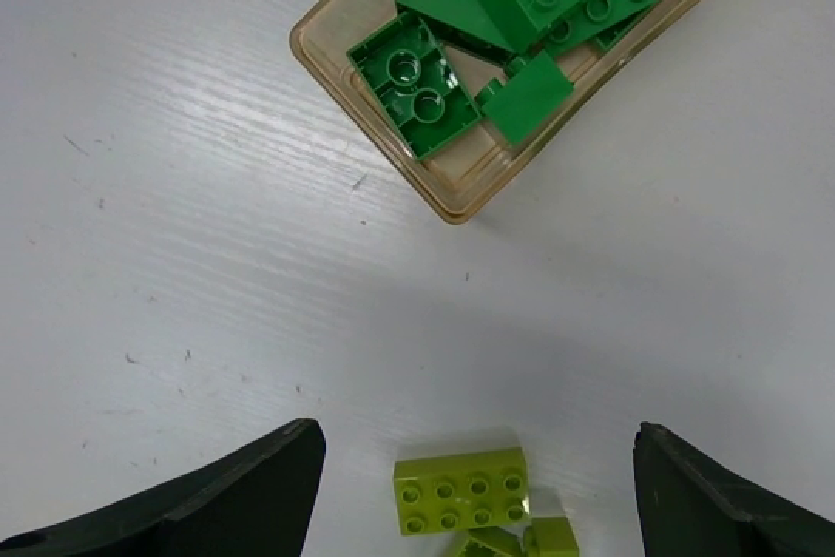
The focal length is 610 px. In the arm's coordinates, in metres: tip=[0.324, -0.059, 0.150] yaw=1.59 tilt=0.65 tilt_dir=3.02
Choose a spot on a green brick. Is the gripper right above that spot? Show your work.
Green brick: at (459, 491)
Going straight down, the gripper lands at: (448, 334)
Offset right in the image: about 0.004 m
Offset up in the image: about -0.072 m
Image right, in the arm's axes = (cos(yaw), sin(yaw)) = (cos(1.59), sin(1.59)) = (-0.019, 1.000)
Image up, in the arm's axes = (-sin(yaw), cos(yaw)) = (-1.000, -0.019)
Move = offset right * image right + offset up * image up = 0.004 * (-0.019, 1.000) + (-0.072) * (-1.000, -0.019) = (0.072, 0.005) m
Target = tip + move = (0.324, -0.059) + (0.072, 0.005) = (0.396, -0.054) m
Length of the move = sqrt(0.072^2 + 0.005^2) = 0.072 m
Lined up (within 0.02 m)? 0.072 >= 0.02, so no
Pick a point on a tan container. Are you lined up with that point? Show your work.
Tan container: at (459, 179)
Going straight down, the gripper lands at: (448, 334)
Offset right in the image: about 0.004 m
Offset up in the image: about 0.069 m
Image right, in the arm's axes = (cos(yaw), sin(yaw)) = (cos(1.59), sin(1.59)) = (-0.019, 1.000)
Image up, in the arm's axes = (-sin(yaw), cos(yaw)) = (-1.000, -0.019)
Move = offset right * image right + offset up * image up = 0.004 * (-0.019, 1.000) + 0.069 * (-1.000, -0.019) = (-0.069, 0.003) m
Target = tip + move = (0.324, -0.059) + (-0.069, 0.003) = (0.255, -0.056) m
Length of the move = sqrt((-0.069)^2 + 0.003^2) = 0.069 m
Lined up (within 0.02 m)? 0.069 >= 0.02, so no
